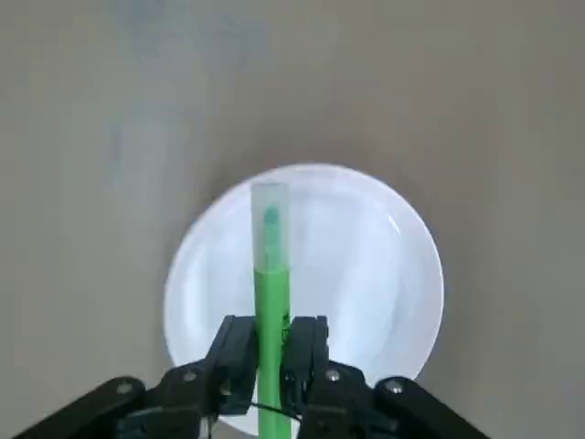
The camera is 23.2 centimeters above the table.
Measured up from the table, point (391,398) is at 15.1 centimeters.
